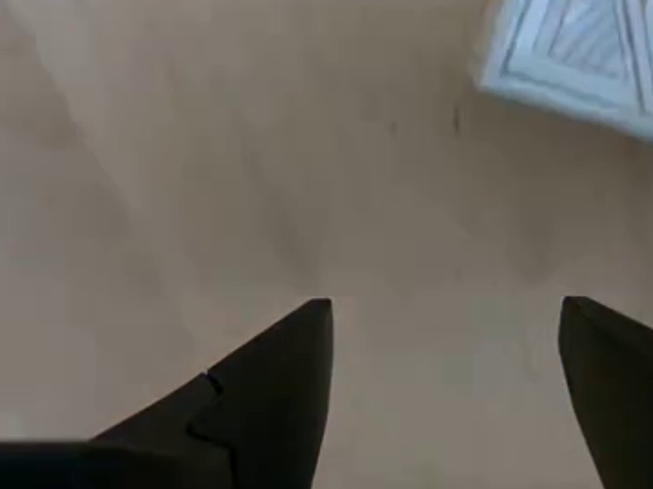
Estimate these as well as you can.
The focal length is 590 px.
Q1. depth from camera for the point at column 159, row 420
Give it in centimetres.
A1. Roughly 6.5 centimetres from the viewpoint.

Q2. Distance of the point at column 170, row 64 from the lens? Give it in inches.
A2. About 4.2 inches from the camera.

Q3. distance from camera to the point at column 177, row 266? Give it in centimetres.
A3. It's roughly 12.5 centimetres from the lens.

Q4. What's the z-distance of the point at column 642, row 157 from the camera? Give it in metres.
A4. Roughly 0.106 metres from the viewpoint.

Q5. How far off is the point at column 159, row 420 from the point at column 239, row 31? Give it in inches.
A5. Roughly 2.7 inches.

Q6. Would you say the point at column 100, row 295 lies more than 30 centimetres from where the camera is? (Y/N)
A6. N

